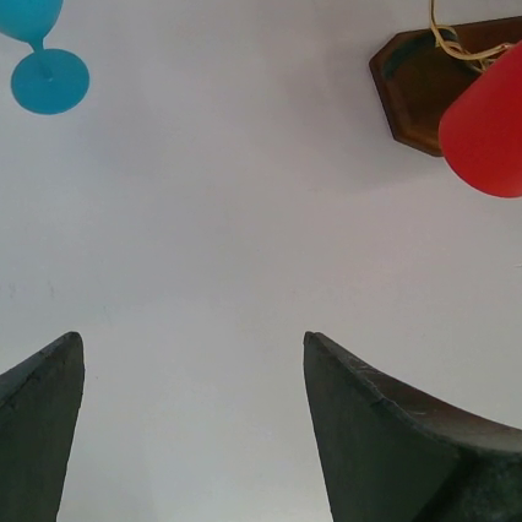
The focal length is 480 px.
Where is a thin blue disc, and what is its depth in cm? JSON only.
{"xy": [50, 81], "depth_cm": 45.5}
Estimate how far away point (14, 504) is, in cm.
9.2
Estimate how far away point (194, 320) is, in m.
0.40
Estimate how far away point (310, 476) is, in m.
0.37
